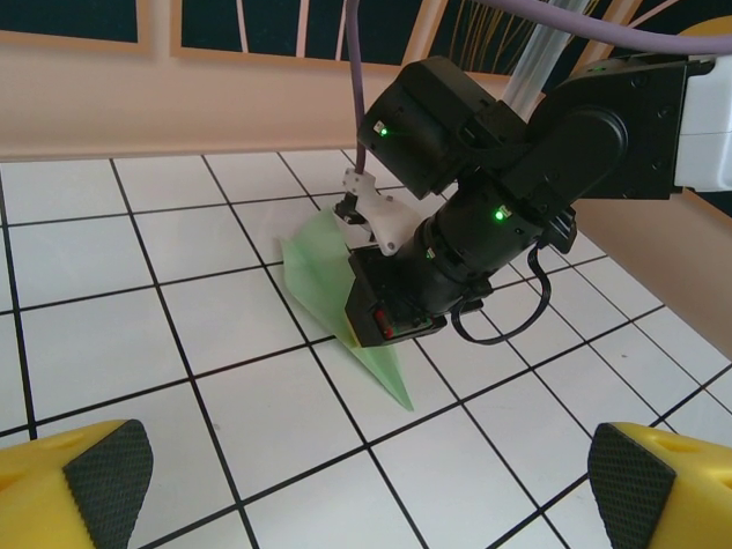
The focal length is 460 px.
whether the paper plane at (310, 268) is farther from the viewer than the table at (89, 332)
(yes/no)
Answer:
yes
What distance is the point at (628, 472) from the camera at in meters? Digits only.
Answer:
0.081
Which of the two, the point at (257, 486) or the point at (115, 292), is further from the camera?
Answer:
point at (115, 292)
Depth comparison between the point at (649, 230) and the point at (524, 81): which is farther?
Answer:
point at (524, 81)
